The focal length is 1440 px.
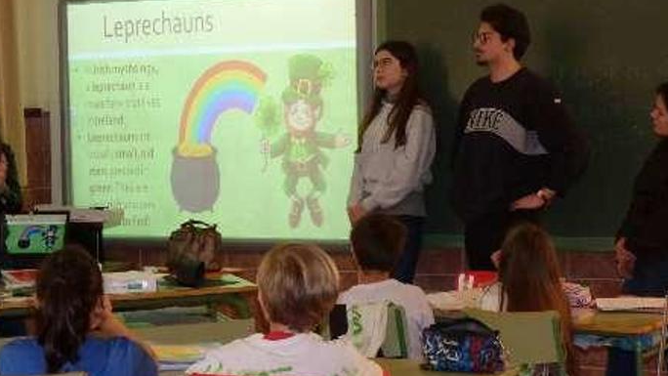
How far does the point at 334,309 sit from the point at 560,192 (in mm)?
1986

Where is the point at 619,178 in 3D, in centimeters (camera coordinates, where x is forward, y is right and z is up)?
(662, 131, 4)

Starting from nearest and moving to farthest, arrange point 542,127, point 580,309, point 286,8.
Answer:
point 580,309 < point 542,127 < point 286,8

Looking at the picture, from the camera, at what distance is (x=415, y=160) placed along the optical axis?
662 cm

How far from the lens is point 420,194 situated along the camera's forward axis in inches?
266

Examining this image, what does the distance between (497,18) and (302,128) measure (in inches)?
56.0

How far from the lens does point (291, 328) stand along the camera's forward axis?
10.8ft

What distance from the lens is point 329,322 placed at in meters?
4.52

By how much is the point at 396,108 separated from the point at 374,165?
284 millimetres

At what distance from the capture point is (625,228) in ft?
19.5

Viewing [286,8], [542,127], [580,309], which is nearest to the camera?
[580,309]

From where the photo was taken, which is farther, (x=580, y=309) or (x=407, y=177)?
(x=407, y=177)

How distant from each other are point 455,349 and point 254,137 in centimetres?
380

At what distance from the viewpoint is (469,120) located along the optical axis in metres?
6.32

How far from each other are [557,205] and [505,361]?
9.80ft

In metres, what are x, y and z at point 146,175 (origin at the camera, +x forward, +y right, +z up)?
(7.65, -1.00, 0.07)

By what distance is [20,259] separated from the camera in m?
6.24

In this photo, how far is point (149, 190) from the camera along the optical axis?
301 inches

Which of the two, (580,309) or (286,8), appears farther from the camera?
(286,8)

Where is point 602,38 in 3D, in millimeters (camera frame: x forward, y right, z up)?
(6585, 1226, 684)

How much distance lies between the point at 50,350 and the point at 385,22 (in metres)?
3.61

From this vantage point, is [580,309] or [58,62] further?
[58,62]

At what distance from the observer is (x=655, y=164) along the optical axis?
5797 mm
